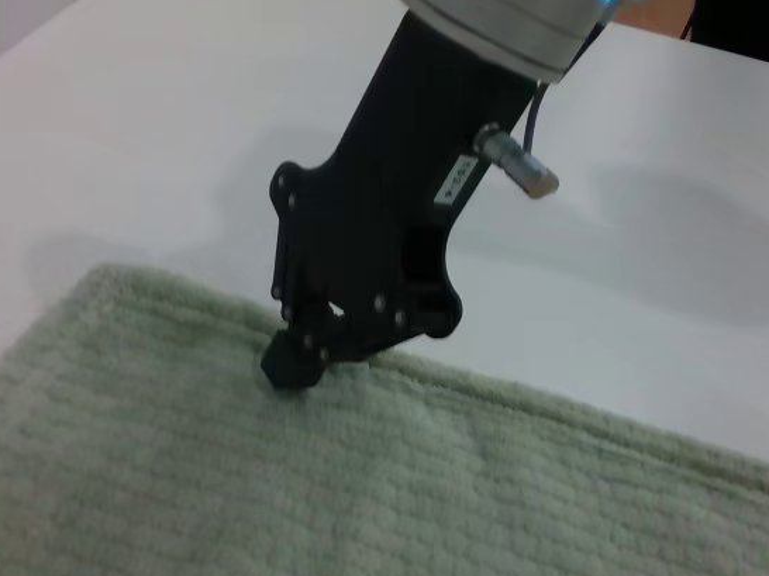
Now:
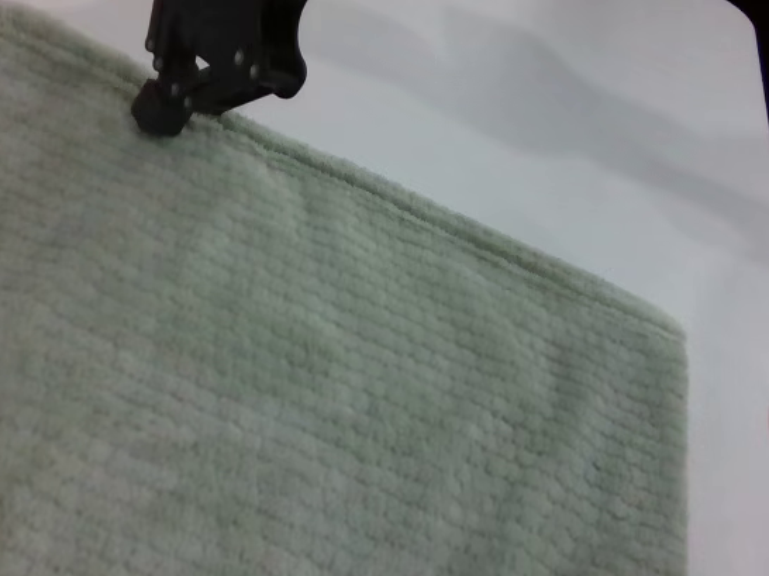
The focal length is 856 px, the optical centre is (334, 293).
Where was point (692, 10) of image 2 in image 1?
out of view
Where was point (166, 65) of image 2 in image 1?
[296, 314]
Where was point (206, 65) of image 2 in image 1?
[341, 312]
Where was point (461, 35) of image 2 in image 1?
[615, 197]
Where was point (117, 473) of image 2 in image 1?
out of view
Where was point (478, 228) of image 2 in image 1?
[699, 449]
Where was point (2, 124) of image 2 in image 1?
[126, 410]
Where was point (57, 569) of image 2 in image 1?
out of view
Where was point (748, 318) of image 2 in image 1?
out of view
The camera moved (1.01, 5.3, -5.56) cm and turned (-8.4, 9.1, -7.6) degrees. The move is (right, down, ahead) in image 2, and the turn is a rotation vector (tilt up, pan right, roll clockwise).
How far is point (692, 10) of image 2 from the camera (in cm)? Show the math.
Match in image 1: out of view, so can't triangulate
Depth ≈ 66.4 cm
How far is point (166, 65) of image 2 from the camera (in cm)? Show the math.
Match in image 1: (296, 314)
Lens distortion: small
Corrected for the turn = (296, 314) rotated by (8.4, -9.1, 7.6) degrees = (163, 173)
Disparity in y = 173 - 65 = 108 px
Pixels from centre = 173 - 293 = -120 px
Depth = (focal length · move down - pixels from centre · move ahead) / disparity = (856 · 5.3 - (-120) · (-5.56)) / 108 = (4536.8 - 667.2) / 108 = 3869.6 / 108 = 35.8 cm
